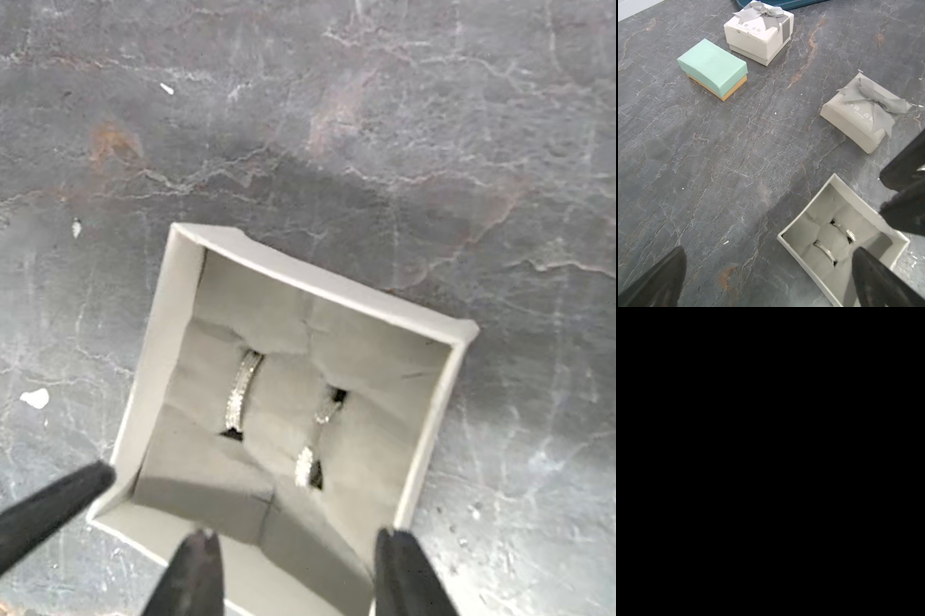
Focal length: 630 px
What distance separates the spot at (97,340) from the camera in centimeters?
Answer:
20.3
The open box seen at (158,345) — depth in centimeters?
Answer:
16.5
For this image, determine the depth of the spot at (113,371). (in centimeters)
Answer:
20.2
Find the depth of the spot at (515,552). (in centimeters)
Answer:
16.2
The open box seen at (158,345) from the spot at (113,371), distance in centimeters?
Answer:
4.4
i need the depth for the spot at (489,179)
(in centimeters)
Answer:
15.6
For the log: distance between the spot at (97,340) and the spot at (515,552) in centimeters?
Answer:
13.2
